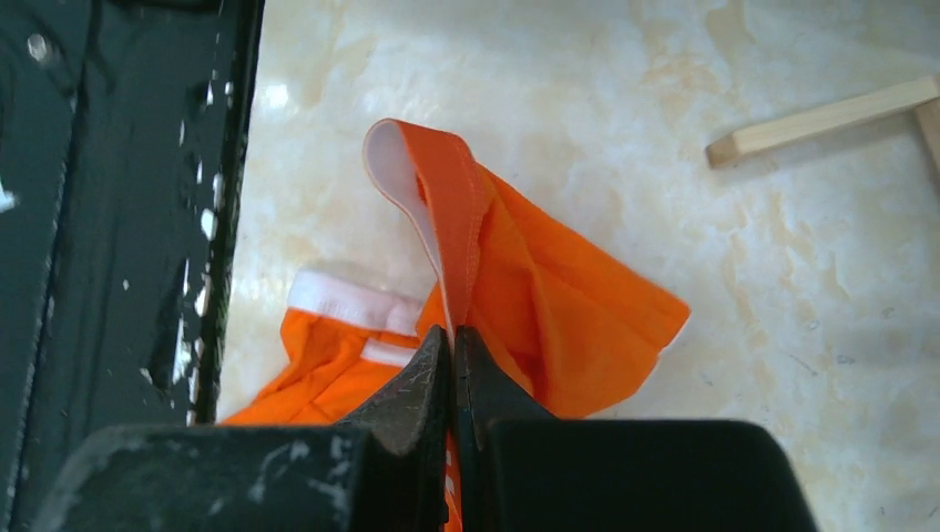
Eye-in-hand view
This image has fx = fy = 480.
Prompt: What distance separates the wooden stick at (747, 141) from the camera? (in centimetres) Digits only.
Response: 22.9

